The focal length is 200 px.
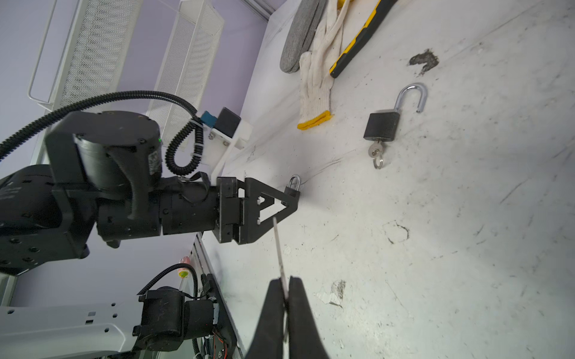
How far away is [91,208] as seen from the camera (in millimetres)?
173

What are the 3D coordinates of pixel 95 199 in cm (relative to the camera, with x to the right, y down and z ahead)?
(-15.6, 2.0, 16.7)

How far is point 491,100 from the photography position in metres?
0.161

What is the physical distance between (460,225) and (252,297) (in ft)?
1.049

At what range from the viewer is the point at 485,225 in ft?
0.480

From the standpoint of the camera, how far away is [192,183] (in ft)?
0.726

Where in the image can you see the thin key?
(277, 242)

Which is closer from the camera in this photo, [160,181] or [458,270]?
[458,270]

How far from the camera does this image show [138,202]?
172 mm

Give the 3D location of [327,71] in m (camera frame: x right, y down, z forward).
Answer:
(0.070, -0.153, 0.323)

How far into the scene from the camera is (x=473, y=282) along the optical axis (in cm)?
14.4

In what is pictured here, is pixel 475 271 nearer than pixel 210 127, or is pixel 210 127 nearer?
pixel 475 271

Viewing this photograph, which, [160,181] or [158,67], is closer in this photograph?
[160,181]

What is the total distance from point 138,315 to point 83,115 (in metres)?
0.328

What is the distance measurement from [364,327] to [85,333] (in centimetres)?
39.1

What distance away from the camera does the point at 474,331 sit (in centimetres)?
13.8

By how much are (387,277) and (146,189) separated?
22.9cm

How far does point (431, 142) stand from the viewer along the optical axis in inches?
7.38
